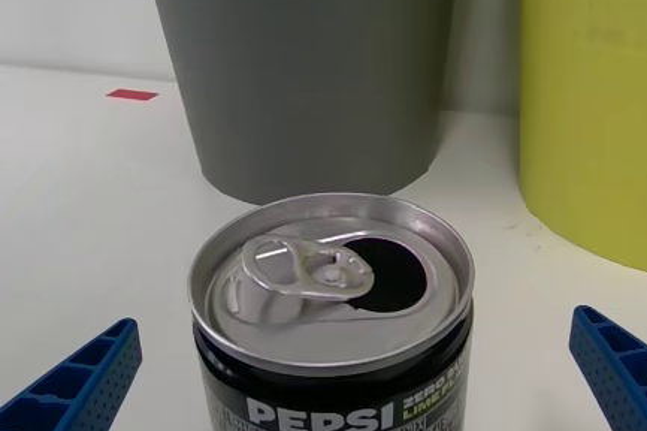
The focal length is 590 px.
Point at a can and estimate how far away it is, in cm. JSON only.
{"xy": [335, 373], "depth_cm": 8.6}
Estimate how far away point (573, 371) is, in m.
0.217
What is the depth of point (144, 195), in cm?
35.2
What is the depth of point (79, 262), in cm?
29.0
